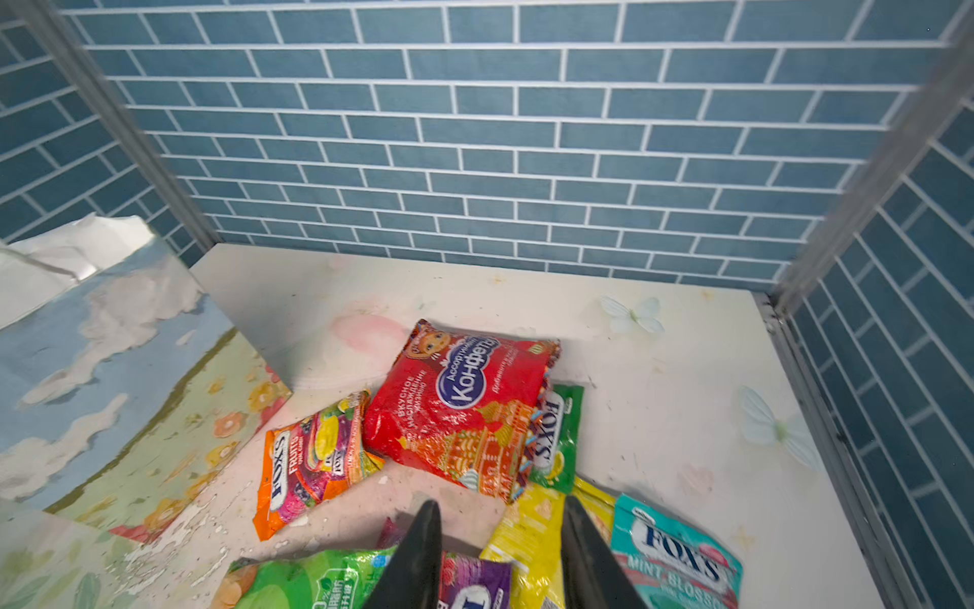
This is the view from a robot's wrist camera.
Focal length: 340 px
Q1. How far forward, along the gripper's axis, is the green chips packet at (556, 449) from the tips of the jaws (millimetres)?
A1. about 243 millimetres

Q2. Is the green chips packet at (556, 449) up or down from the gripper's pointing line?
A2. down

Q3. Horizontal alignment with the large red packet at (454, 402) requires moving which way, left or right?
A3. left

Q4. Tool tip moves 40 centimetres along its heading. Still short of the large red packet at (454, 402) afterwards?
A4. nope

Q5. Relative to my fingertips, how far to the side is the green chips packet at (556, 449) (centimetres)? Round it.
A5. 8 centimetres right

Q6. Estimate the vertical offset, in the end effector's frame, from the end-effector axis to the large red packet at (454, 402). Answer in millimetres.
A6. 185 millimetres down

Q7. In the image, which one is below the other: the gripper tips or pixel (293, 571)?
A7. pixel (293, 571)

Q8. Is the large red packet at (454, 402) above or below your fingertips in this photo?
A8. above

